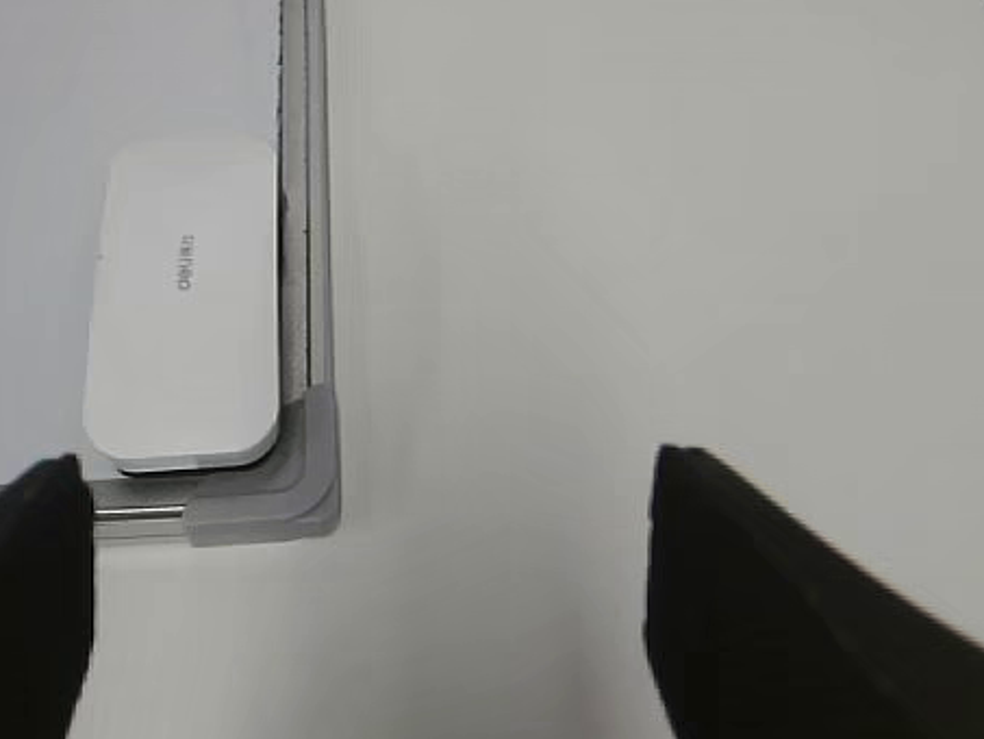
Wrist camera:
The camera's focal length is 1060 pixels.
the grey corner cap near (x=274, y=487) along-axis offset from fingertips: 7.5 inches
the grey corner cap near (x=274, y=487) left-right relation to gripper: Left
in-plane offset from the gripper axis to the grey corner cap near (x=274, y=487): Left 1.0 inches / down 4.9 inches
